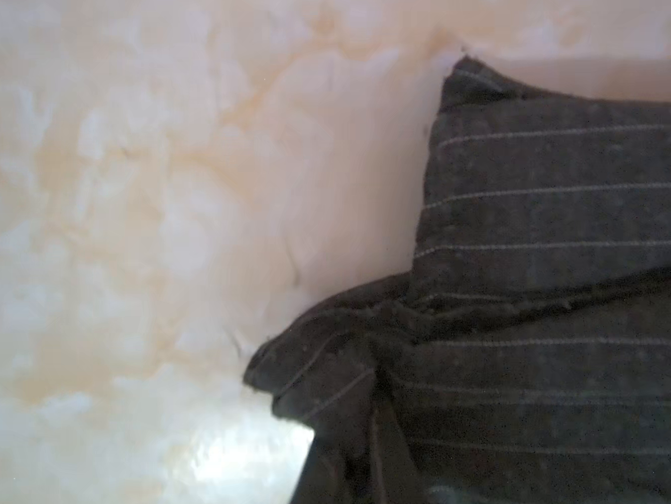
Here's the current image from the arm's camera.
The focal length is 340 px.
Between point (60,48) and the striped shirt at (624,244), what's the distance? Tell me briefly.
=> Around 0.157m.
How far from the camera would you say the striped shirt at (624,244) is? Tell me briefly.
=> Roughly 0.081m from the viewpoint.
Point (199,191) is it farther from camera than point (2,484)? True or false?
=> False
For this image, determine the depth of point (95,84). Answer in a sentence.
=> It's about 0.094m away.
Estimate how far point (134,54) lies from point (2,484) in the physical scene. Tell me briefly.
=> Estimated: 0.134m.
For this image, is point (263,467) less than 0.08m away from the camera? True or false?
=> False
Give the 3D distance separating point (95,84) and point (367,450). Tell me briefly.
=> approx 0.114m
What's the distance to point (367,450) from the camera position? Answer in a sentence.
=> It's 0.080m away.
